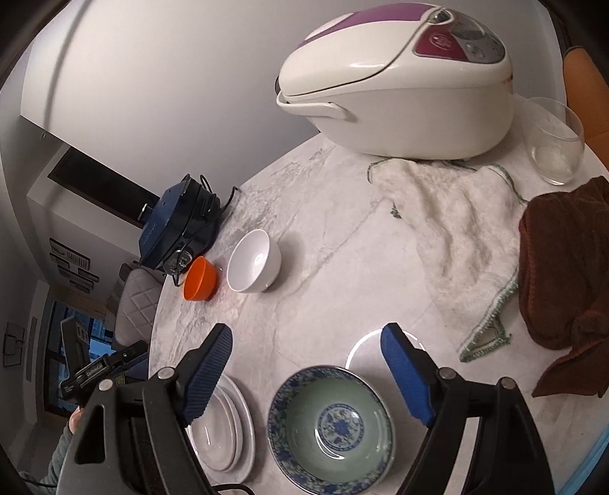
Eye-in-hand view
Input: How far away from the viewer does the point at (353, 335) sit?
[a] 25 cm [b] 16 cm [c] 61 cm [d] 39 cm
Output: a
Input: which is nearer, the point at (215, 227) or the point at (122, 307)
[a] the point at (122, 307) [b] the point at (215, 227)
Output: b
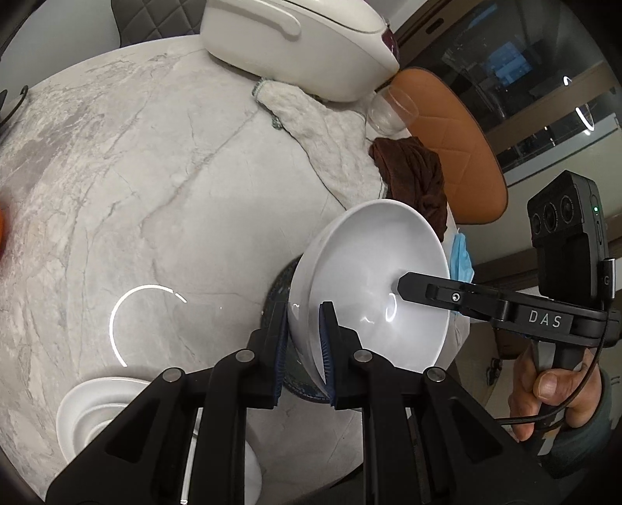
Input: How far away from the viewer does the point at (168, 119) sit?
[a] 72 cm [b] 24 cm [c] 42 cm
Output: b
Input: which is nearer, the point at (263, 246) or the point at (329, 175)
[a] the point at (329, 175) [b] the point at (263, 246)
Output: b
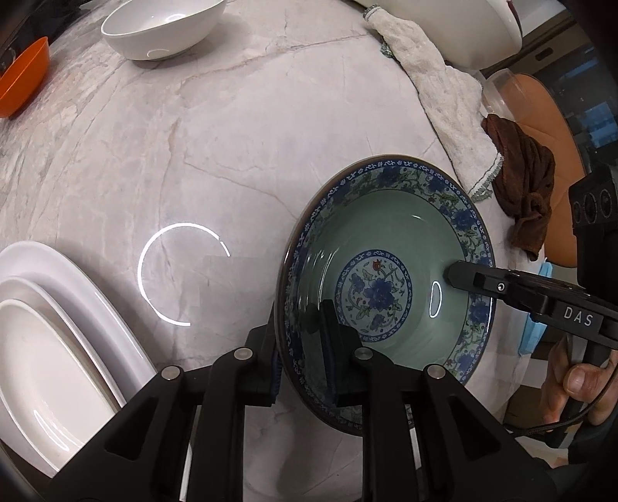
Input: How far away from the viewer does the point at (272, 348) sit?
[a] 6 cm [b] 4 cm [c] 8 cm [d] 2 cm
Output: c
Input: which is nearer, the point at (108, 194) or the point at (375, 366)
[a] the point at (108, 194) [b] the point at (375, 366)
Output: b
